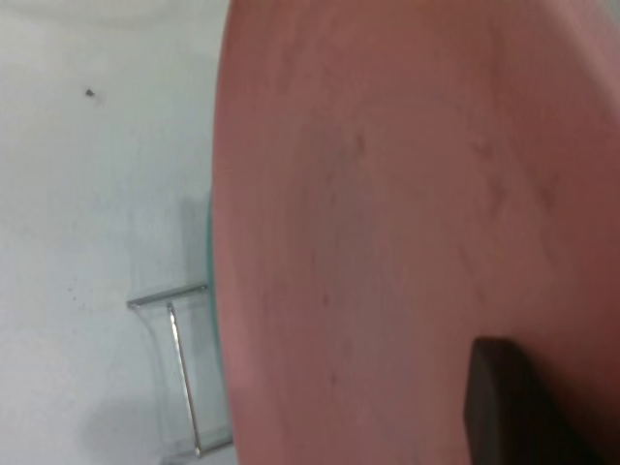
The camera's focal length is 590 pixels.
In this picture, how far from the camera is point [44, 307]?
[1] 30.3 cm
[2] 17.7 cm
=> 1
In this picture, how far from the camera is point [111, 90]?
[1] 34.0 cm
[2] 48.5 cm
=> 1
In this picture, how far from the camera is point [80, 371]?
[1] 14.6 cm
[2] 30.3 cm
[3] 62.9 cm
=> 2
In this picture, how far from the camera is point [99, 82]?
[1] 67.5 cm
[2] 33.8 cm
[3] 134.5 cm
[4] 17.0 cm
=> 2
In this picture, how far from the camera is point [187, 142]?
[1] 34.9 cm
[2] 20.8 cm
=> 1
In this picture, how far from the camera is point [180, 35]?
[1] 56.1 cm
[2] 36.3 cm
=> 2
